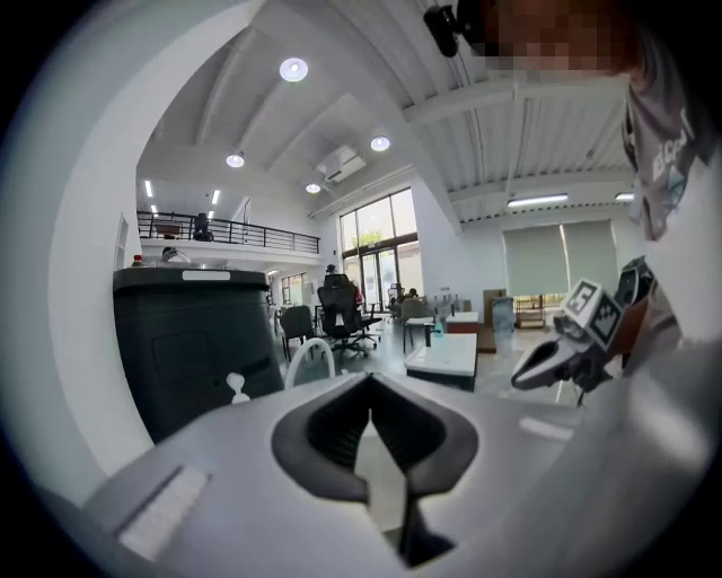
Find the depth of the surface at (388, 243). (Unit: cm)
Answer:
approx. 553.4 cm
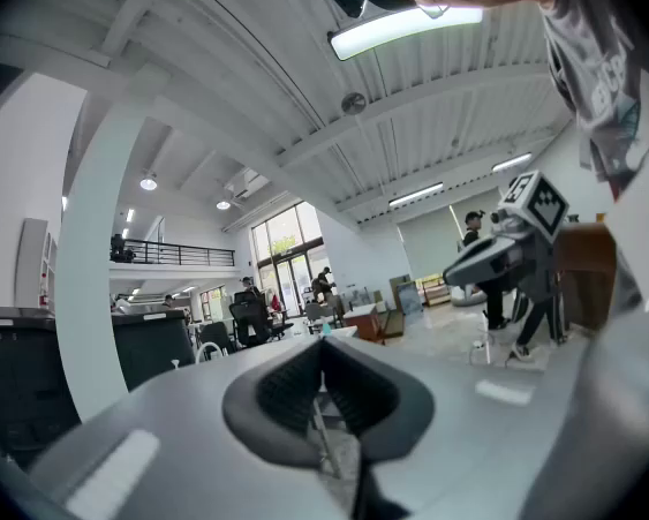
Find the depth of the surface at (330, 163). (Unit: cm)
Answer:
approx. 230.4 cm
